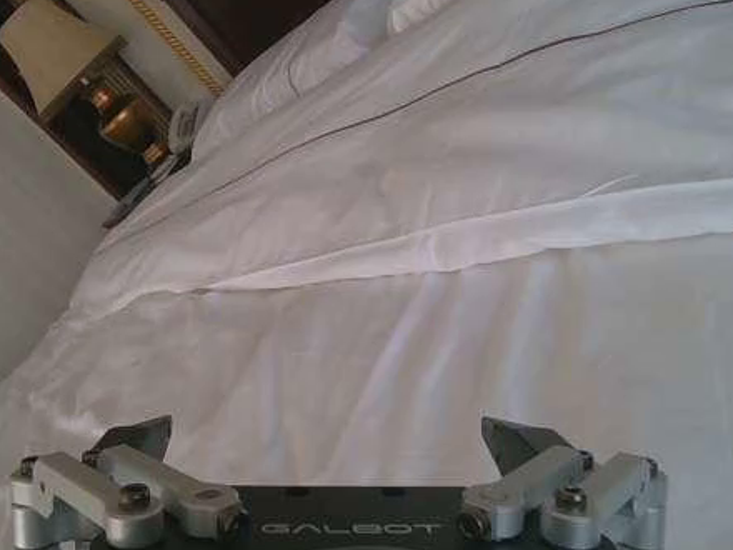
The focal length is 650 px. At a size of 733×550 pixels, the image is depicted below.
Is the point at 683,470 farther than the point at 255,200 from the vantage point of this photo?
No

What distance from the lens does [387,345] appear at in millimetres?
476

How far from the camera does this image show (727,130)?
1.173 ft

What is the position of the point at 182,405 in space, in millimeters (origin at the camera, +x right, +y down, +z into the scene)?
(-183, 130, 631)

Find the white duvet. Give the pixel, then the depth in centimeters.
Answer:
[472,309], 44.5 centimeters

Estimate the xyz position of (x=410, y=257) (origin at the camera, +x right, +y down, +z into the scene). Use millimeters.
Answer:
(33, -13, 515)

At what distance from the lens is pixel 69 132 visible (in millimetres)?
3353

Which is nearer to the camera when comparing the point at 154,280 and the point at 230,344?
the point at 230,344

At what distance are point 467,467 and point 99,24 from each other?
8.327 ft

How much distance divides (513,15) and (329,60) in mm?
816

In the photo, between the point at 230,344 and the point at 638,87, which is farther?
the point at 230,344

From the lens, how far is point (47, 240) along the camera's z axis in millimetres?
3335

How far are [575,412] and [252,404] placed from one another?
0.915 ft

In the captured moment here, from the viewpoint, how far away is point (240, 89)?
1.723 m

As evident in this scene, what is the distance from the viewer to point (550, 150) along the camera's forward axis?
43.5cm

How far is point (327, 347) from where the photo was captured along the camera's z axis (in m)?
0.522

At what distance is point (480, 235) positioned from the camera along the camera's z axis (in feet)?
1.491

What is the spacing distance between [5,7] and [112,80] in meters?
1.342
